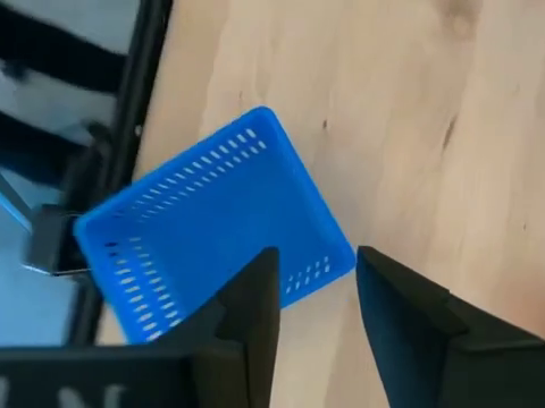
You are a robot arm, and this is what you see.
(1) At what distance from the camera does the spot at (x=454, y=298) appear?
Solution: 7.2 cm
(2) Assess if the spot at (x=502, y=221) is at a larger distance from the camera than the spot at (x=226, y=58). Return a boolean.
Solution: False
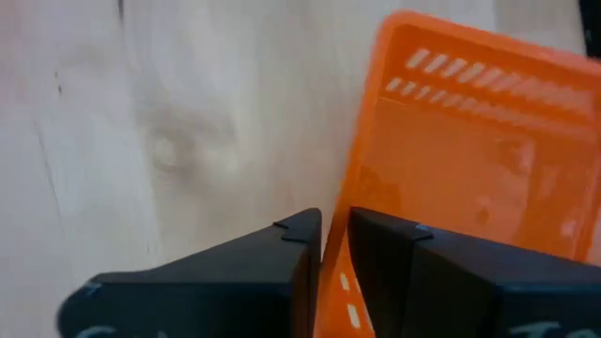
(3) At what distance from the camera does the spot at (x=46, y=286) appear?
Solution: 15.0 cm
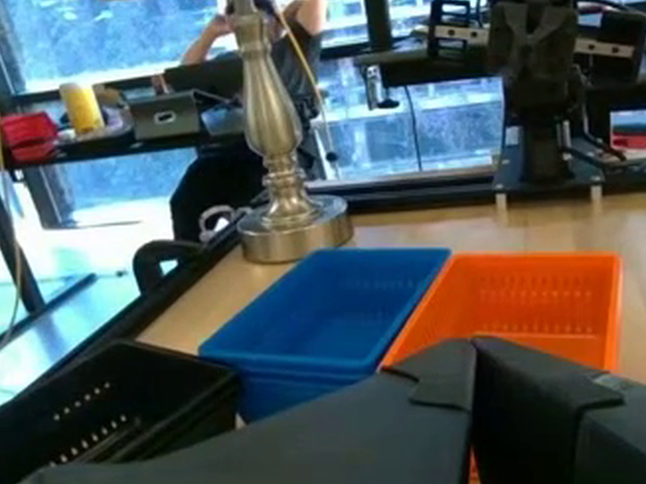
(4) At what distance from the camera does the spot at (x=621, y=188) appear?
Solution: 72.1 cm
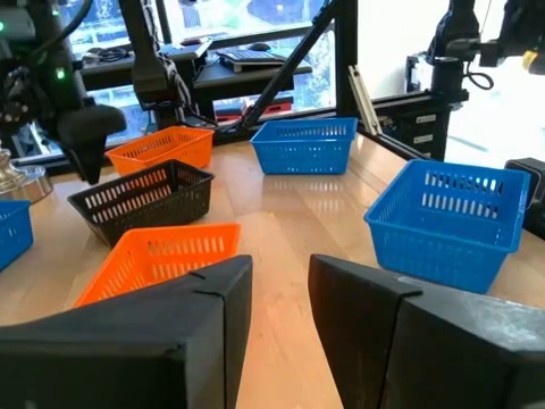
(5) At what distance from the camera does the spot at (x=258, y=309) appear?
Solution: 32.3 cm
